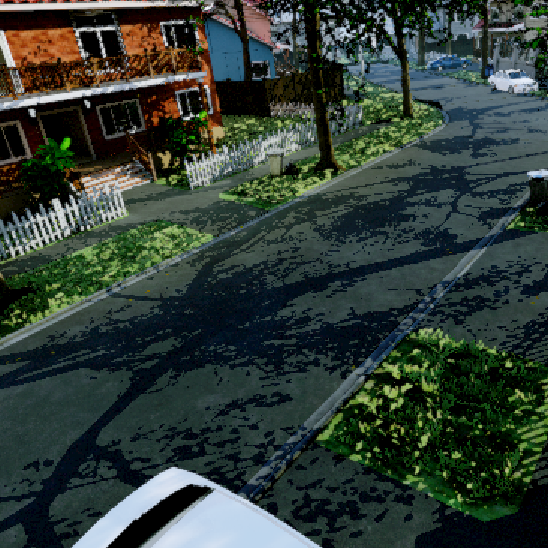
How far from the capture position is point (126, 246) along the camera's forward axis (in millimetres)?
14455

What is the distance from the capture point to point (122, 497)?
22.1ft

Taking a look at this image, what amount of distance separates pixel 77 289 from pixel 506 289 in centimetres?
997

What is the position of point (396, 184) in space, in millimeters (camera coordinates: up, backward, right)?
(3177, -16416, 4363)

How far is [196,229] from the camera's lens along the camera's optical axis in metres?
15.0

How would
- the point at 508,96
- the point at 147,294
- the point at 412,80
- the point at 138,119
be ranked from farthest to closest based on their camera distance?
1. the point at 412,80
2. the point at 508,96
3. the point at 138,119
4. the point at 147,294

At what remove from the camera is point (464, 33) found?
63.0m

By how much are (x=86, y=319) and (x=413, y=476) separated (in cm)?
787

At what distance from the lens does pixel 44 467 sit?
7473mm

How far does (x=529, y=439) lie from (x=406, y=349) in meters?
2.63

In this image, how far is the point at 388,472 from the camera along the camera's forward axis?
6.16m

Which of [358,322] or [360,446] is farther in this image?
[358,322]

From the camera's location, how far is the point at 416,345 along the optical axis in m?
8.40

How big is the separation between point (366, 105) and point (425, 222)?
20.4 metres

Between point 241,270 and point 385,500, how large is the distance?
7257 mm

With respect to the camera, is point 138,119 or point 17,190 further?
point 138,119

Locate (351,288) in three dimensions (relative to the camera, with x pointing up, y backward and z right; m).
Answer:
(-0.30, -10.53, 1.75)

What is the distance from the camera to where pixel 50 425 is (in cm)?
824

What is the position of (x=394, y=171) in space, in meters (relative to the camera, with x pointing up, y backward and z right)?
(3.99, -17.88, 4.70)

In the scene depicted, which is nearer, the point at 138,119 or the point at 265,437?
the point at 265,437

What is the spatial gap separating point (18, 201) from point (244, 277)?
33.9 ft

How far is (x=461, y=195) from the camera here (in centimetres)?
1463

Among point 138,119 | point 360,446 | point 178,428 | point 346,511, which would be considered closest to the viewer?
point 346,511
